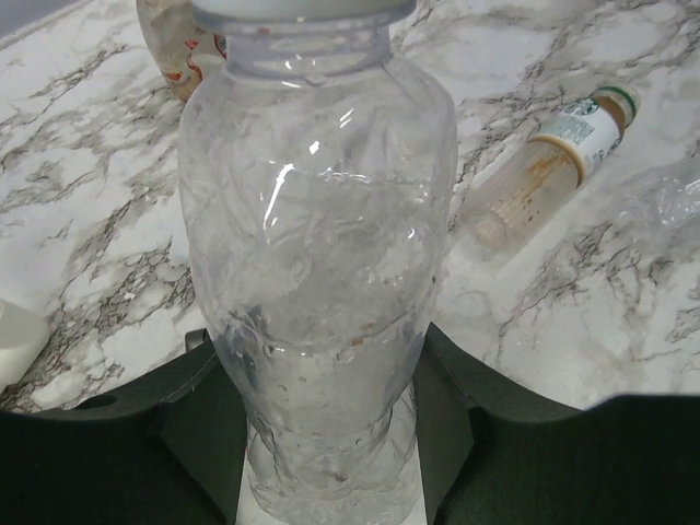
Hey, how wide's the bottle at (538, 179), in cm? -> Approx. 5.3 centimetres.
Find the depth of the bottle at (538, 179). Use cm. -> Approx. 30.9 centimetres.
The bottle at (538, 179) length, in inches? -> Approx. 6.8 inches.
